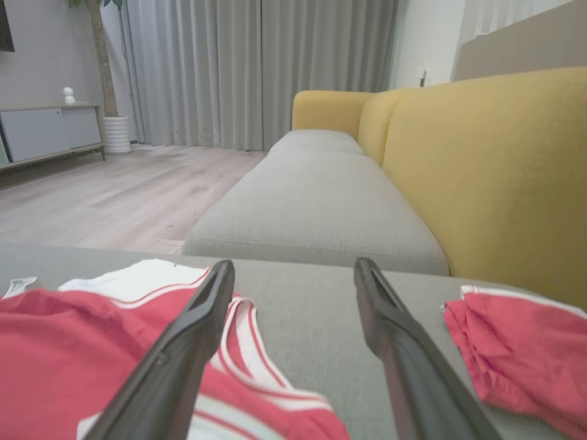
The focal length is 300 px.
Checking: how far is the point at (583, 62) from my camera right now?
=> 0.733 m
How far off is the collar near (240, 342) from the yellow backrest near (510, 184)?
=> 0.500 m
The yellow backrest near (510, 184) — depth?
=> 0.501 m
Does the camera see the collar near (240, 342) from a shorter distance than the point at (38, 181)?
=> Yes
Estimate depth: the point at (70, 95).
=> 2.619 m
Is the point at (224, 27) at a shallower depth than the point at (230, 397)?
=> No
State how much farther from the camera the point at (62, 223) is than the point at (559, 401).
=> 1.249 m
